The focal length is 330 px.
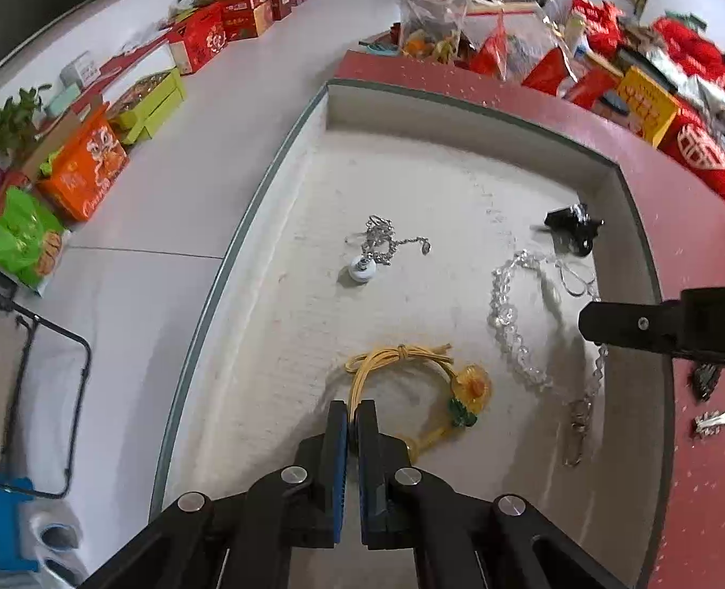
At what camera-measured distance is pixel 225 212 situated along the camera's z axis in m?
0.886

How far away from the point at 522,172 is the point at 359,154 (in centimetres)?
10.9

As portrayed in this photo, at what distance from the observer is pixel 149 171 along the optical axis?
0.989m

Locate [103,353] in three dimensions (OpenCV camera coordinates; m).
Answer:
(-0.703, 0.142, 0.684)

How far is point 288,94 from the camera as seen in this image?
1.190 metres

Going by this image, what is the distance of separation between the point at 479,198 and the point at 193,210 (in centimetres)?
94.2

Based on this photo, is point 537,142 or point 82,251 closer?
point 537,142

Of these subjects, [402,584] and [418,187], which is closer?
[402,584]

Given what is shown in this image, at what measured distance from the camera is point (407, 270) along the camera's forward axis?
15.5 centimetres

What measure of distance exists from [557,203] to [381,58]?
0.224 meters

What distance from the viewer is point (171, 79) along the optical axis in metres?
1.070

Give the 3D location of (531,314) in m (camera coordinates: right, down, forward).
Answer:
(0.083, 0.009, 0.148)

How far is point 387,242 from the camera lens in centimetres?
16.1

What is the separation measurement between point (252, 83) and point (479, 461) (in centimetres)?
164.6

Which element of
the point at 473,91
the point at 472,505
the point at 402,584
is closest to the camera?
the point at 472,505

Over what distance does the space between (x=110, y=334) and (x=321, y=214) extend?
0.874 metres

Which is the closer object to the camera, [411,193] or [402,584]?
[402,584]

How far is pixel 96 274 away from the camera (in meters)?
0.793

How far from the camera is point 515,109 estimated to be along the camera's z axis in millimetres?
244

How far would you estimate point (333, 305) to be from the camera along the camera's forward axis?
14.6cm

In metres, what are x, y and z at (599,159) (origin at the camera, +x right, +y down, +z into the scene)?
(0.165, -0.099, 0.173)

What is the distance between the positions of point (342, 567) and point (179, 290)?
0.833 meters

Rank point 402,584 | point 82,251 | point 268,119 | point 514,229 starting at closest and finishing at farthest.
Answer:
point 402,584, point 514,229, point 82,251, point 268,119
